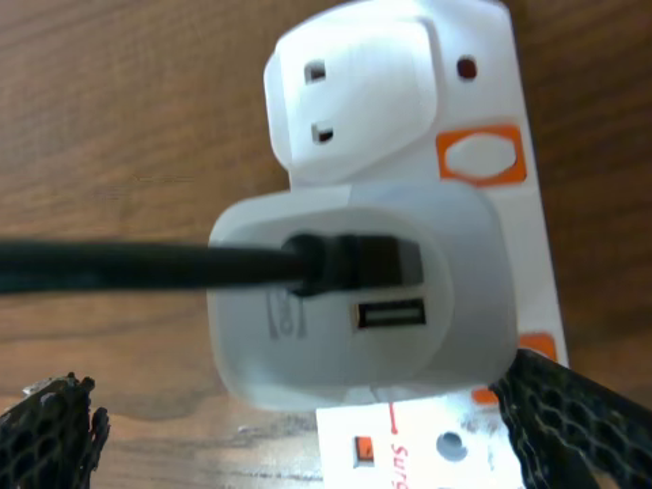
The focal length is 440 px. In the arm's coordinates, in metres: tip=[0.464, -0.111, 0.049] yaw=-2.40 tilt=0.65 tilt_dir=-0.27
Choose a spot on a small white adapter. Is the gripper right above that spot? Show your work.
Small white adapter: at (357, 347)
Going straight down, the gripper lands at: (282, 400)
Offset right in the picture ≈ 0.018 m
Offset up in the picture ≈ 0.014 m
Picture right, in the arm's axes = (cos(yaw), sin(yaw)) = (cos(-2.40), sin(-2.40)) = (-0.737, -0.675)
Picture up, in the arm's axes = (-sin(yaw), cos(yaw)) = (0.675, -0.737)
Move = offset right × picture right + offset up × picture up = 0.018 × (-0.737, -0.675) + 0.014 × (0.675, -0.737) = (-0.004, -0.022) m
New position = tip + move = (0.464, -0.111) + (-0.004, -0.022) = (0.460, -0.133) m
Distance to move = √((-0.004)² + (-0.022)²) = 0.022 m
Lined up (within 0.02 m)? 0.022 ≥ 0.02, so no
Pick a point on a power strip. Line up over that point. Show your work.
Power strip: at (394, 87)
Going straight down, the gripper lands at: (282, 400)
Offset right in the picture ≈ 0.023 m
Offset up in the picture ≈ 0.080 m
Picture right, in the arm's axes = (cos(yaw), sin(yaw)) = (cos(-2.40), sin(-2.40)) = (-0.737, -0.675)
Picture up, in the arm's axes = (-sin(yaw), cos(yaw)) = (0.675, -0.737)
Move = offset right × picture right + offset up × picture up = 0.023 × (-0.737, -0.675) + 0.080 × (0.675, -0.737) = (0.037, -0.074) m
New position = tip + move = (0.464, -0.111) + (0.037, -0.074) = (0.501, -0.185) m
Distance to move = √(0.037² + (-0.074)²) = 0.083 m
Lined up already (within 0.02 m)? 0.083 ≥ 0.02, so no
